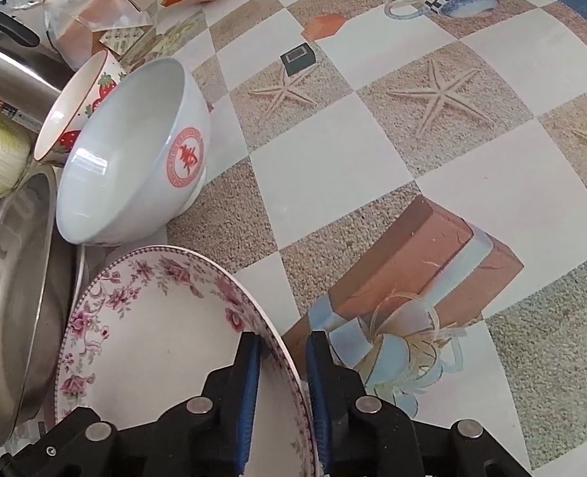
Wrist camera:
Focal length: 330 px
Relative to the camera, point (422, 127) sits at a depth of 13.4 cm.
Relative to the camera, point (60, 388) sits at a depth of 15.8 cm.
Relative to the camera, point (251, 60) sits at a depth of 20.6 cm.
Relative to the camera, point (494, 70) sits at a depth of 12.4 cm.
Relative to the camera, point (353, 291) sits at a depth of 12.7 cm.
